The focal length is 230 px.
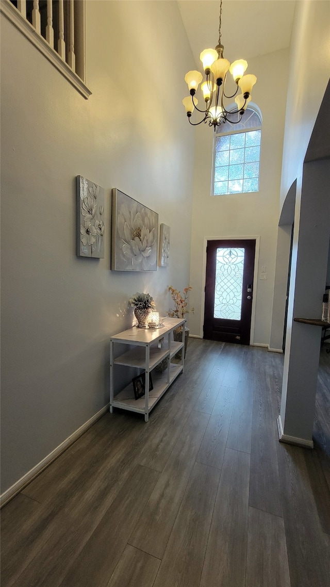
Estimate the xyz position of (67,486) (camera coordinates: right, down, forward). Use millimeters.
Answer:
(-594, 1170, 1422)

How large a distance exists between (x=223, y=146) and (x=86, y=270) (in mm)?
4012

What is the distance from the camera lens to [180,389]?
8.62 feet

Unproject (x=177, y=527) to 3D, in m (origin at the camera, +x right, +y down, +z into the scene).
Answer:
(0.07, 1.22, 1.21)

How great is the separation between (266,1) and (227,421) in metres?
5.28

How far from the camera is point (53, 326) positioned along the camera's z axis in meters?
1.55

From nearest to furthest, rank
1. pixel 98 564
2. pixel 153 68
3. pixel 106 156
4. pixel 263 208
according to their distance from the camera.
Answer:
pixel 98 564 < pixel 106 156 < pixel 153 68 < pixel 263 208

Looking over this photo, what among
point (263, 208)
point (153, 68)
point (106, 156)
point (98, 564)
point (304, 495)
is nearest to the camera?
point (98, 564)

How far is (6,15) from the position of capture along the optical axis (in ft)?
3.71

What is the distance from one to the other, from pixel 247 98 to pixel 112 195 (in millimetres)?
1609

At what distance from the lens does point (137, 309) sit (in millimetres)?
2424

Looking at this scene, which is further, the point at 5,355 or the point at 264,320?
the point at 264,320

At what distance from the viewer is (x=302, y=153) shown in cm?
165

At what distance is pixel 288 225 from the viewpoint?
3.80 m

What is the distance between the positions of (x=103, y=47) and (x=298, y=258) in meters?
2.24

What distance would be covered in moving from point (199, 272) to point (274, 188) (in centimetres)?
192

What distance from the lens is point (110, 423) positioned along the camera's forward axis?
6.59ft

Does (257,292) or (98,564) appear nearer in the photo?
(98,564)

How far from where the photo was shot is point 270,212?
13.1 ft

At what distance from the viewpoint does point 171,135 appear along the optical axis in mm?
3334

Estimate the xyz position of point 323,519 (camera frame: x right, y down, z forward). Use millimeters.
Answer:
(872, 1244, 1287)

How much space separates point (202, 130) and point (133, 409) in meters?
4.81

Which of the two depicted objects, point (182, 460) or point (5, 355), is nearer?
point (5, 355)
